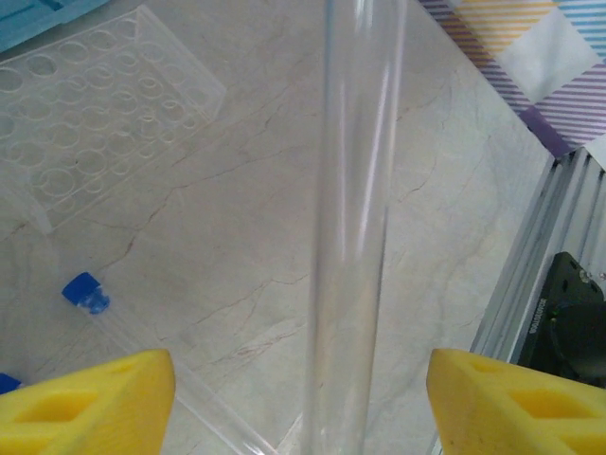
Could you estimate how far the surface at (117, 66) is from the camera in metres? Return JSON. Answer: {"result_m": 0.248}
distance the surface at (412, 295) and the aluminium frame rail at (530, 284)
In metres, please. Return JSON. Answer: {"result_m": 0.158}
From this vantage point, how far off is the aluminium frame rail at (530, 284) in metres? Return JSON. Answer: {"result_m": 0.366}
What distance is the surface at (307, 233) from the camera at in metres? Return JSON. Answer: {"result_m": 0.271}
